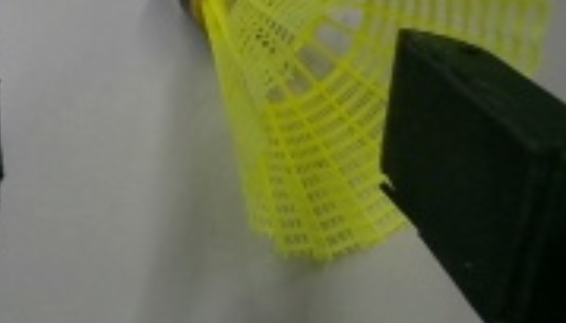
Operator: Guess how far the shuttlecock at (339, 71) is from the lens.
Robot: 0.160 meters
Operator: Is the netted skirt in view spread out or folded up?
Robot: Spread out
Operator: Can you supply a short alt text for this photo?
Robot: A bright yellow shuttlecock against a plain grey surface, with a dark gripper finger at the right.
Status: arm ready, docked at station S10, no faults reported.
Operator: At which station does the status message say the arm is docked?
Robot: Station S10
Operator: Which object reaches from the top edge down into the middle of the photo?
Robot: It is a yellow shuttlecock with a netted skirt.
